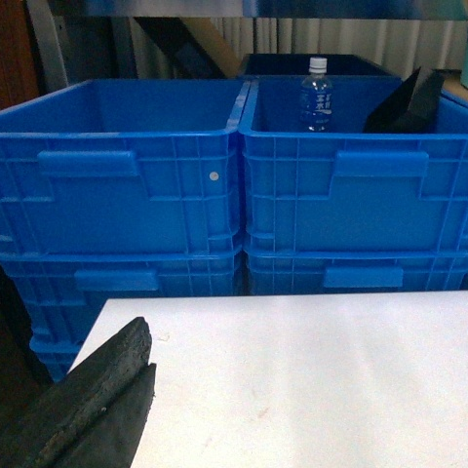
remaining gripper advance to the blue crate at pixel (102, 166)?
That'd be 33 cm.

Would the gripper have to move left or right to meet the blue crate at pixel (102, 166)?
I'd say left.

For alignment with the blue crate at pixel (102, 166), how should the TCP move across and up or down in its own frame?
Move the gripper 20 cm to the left and 7 cm down.

